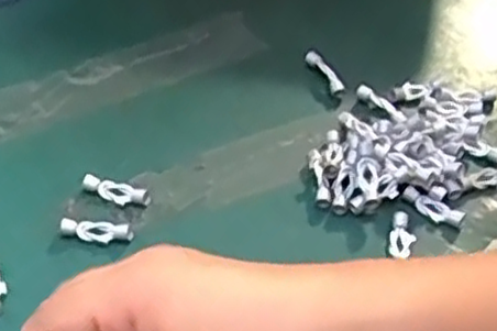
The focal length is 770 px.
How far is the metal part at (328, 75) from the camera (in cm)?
48.4
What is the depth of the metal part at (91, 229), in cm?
41.0
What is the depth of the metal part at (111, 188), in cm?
42.4
